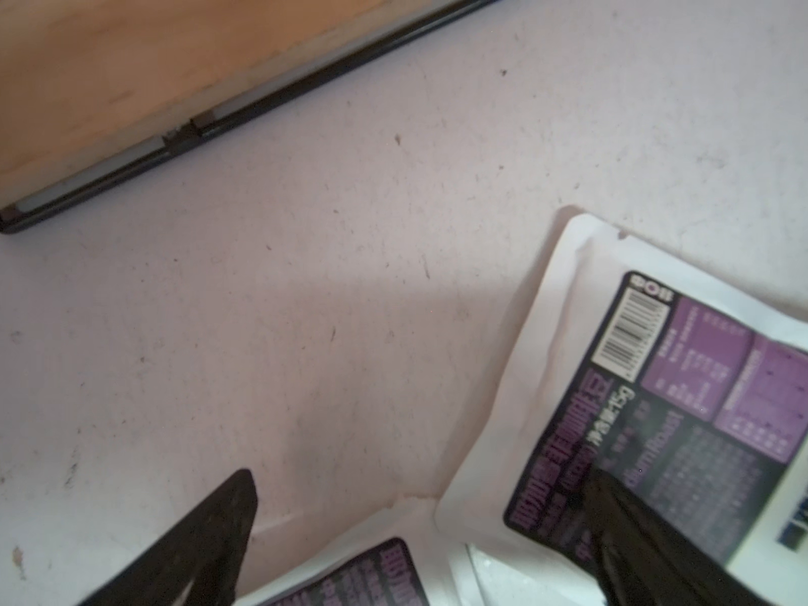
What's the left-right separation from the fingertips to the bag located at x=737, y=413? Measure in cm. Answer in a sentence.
The left/right gap between the gripper fingers and the bag located at x=737, y=413 measures 8.6 cm right.

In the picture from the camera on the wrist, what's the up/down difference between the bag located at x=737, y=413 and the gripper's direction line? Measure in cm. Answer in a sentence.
Aligning the fingers with the bag located at x=737, y=413, as seen in the wrist camera, takes a vertical move of 2.1 cm up.

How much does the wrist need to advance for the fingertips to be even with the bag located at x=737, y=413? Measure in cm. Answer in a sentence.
The forward offset of the bag located at x=737, y=413 from the gripper's fingertips along the tool axis is 0.6 cm.

